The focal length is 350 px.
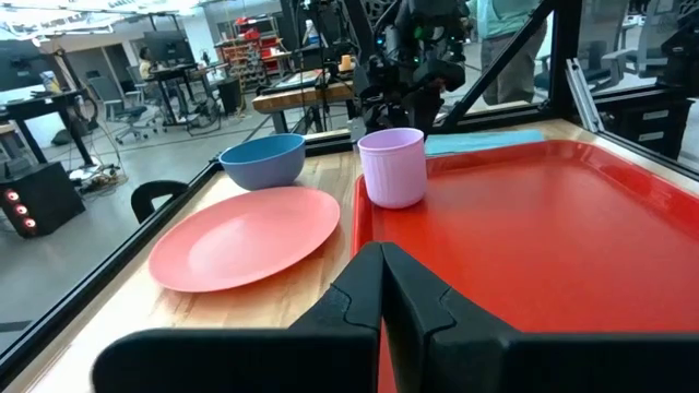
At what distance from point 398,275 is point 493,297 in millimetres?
273

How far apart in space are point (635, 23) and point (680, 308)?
3.86 m

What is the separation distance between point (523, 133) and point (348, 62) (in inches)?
53.64

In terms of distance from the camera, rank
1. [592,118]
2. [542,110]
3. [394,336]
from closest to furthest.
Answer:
1. [394,336]
2. [592,118]
3. [542,110]

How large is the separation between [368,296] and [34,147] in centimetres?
413.2

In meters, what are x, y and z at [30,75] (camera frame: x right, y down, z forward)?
(-2.794, -1.072, 3.040)

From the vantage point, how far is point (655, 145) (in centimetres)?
72.8

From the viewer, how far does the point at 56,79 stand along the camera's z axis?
3.23 m

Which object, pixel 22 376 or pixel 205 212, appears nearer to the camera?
pixel 22 376

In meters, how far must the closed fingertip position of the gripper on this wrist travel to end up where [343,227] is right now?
0.37

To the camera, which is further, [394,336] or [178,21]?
[178,21]

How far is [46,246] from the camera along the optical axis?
99.55 inches

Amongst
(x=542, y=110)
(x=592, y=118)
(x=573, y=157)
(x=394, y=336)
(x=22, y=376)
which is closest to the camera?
(x=394, y=336)

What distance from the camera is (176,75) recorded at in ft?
15.61

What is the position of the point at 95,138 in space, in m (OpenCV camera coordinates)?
(-3.447, -0.824, 4.708)

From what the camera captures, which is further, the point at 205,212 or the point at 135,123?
the point at 135,123

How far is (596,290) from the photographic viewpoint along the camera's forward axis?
0.992 feet

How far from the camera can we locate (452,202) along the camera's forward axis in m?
0.48

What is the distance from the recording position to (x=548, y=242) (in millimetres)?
371

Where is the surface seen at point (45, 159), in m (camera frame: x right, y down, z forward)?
(-2.805, -0.360, 3.200)

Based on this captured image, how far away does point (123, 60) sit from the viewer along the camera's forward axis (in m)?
4.68

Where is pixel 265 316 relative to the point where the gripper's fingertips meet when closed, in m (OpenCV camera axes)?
(-0.095, 0.097, 0.240)

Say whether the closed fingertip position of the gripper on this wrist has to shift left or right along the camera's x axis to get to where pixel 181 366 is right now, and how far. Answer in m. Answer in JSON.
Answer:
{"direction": "left", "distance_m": 0.027}

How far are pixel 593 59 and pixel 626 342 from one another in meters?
3.91

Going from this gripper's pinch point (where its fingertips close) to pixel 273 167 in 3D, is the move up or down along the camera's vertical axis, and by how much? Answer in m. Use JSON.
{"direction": "up", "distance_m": 0.070}

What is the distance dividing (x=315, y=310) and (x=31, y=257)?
3237 millimetres

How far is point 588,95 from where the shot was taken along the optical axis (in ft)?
2.03
